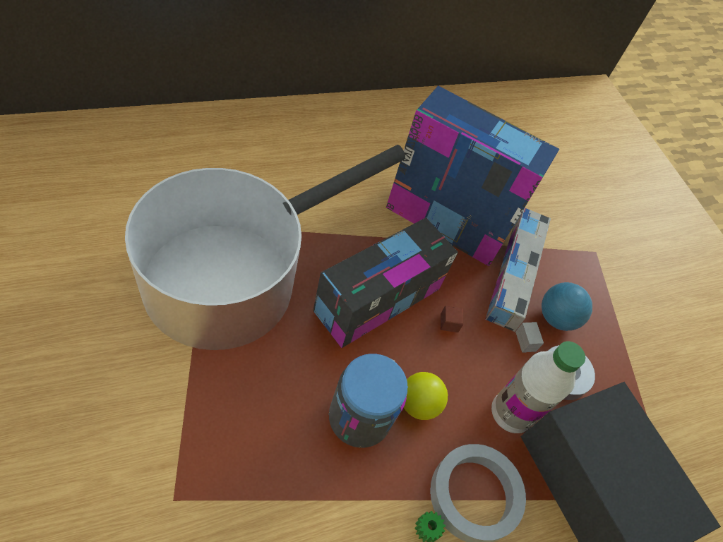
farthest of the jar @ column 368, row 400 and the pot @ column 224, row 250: The pot
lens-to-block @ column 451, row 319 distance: 0.80 m
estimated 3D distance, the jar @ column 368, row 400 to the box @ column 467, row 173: 0.33 m
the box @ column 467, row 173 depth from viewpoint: 0.79 m
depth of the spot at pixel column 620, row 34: 1.14 m
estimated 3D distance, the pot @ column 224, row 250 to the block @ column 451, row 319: 0.32 m
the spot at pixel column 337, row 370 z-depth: 0.76 m
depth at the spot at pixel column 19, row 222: 0.80 m
